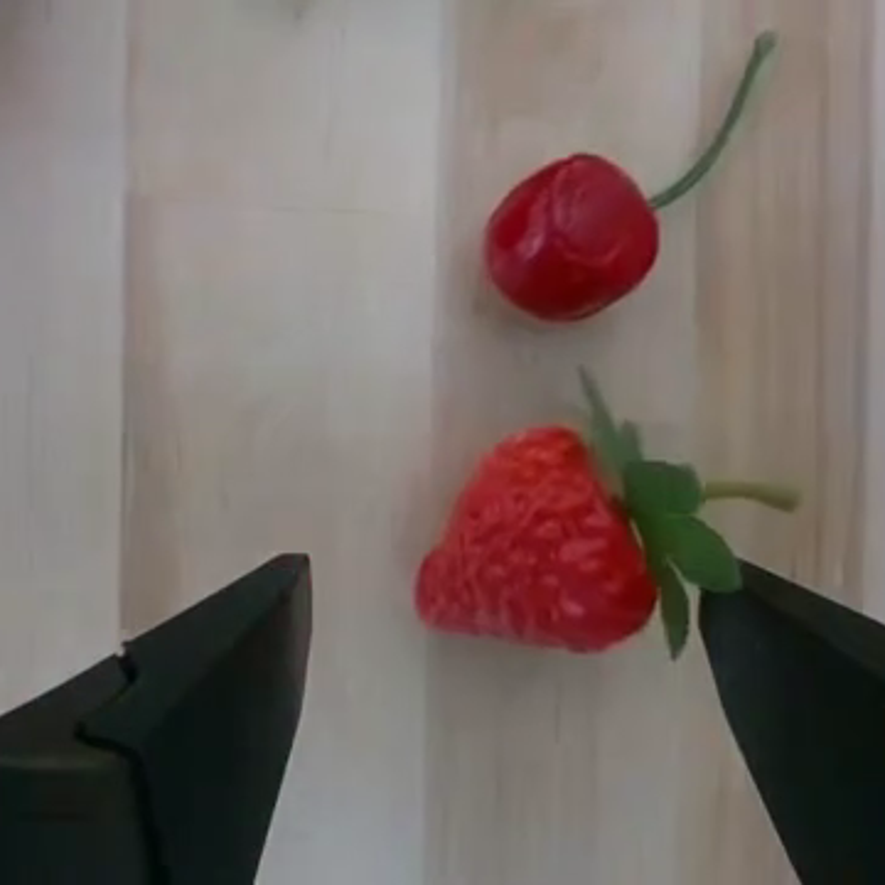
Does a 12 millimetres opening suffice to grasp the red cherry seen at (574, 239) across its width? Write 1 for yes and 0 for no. 0
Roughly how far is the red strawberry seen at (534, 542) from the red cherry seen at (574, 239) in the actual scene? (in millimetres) approx. 41 millimetres
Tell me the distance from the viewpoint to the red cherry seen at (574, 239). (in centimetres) approx. 11 centimetres
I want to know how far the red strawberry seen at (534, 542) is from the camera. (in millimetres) approx. 101 millimetres
